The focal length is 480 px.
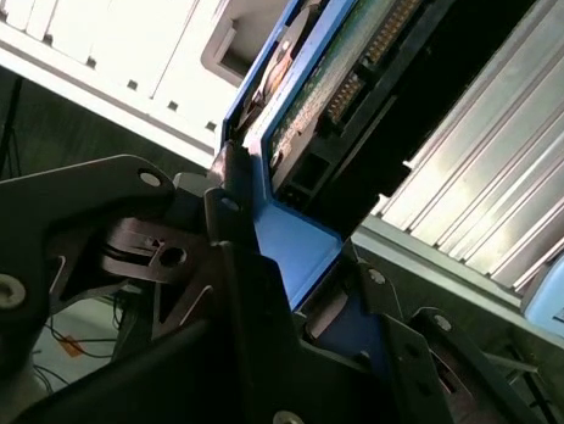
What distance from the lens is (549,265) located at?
1.744ft

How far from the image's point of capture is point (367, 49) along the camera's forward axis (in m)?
0.114

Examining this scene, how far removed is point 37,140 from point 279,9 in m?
1.088

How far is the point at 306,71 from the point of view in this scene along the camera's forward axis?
14.8 cm

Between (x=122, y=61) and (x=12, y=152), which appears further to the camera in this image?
(x=12, y=152)

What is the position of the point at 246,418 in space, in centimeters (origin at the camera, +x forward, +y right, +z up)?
(6.4, -0.5, -2.8)

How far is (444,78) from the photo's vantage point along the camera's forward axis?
0.112m

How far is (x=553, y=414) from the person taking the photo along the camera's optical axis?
1797 millimetres

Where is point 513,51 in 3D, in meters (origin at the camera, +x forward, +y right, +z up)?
(0.444, 0.202, 0.140)

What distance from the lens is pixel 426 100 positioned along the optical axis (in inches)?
4.52

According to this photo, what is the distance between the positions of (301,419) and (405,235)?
0.479 metres

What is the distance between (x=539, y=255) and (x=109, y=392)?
0.586 meters

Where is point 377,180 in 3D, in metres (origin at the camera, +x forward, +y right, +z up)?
(0.125, 0.024, 0.008)

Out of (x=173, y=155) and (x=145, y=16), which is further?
(x=173, y=155)

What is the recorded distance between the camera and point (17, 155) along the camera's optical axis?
1.278 meters

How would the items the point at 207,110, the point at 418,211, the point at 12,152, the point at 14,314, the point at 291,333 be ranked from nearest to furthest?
the point at 14,314 → the point at 291,333 → the point at 207,110 → the point at 418,211 → the point at 12,152

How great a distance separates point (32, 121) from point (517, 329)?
1.662 m

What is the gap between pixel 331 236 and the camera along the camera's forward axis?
13.1 centimetres

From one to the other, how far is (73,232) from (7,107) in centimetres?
135.6

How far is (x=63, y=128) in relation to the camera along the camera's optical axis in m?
1.251

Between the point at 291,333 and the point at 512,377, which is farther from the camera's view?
the point at 512,377

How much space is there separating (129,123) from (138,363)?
41.0 cm

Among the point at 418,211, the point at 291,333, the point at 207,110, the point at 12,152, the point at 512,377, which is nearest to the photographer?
the point at 291,333
